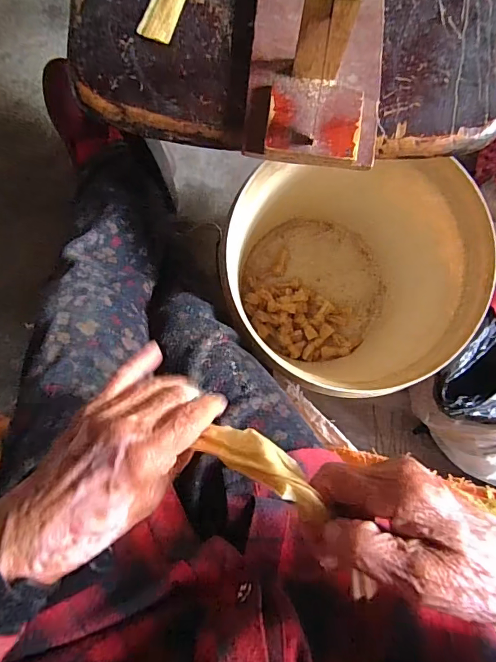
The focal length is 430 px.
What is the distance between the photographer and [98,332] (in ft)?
1.294

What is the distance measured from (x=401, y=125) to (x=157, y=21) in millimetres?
246

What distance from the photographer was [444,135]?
0.389m

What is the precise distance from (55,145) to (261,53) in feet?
2.053

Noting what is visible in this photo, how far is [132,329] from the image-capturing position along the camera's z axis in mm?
426

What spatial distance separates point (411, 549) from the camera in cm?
19.8

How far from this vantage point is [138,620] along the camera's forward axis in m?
0.306

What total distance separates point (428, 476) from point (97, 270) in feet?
1.222

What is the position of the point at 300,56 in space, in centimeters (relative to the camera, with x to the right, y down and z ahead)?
(4.4, -22.9, 34.7)

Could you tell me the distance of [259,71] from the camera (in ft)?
1.239

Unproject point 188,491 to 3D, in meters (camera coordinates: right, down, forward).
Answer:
(-0.053, 0.143, 0.393)

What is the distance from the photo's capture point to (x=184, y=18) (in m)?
0.394

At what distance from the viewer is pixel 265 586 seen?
0.978 feet

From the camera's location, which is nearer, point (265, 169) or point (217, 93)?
point (217, 93)

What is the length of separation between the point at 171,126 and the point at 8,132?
2.029ft

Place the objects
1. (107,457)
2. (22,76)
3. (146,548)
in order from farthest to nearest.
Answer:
(22,76) → (146,548) → (107,457)

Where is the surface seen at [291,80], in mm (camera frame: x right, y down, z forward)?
(38, -220, 366)

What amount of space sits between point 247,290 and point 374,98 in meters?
0.442

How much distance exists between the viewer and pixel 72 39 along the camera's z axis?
391 mm

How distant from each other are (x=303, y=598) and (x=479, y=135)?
1.378 ft

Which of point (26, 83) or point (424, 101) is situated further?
point (26, 83)

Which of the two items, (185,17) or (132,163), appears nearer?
(185,17)

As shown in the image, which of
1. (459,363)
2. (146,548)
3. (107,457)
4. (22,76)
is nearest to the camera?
(107,457)
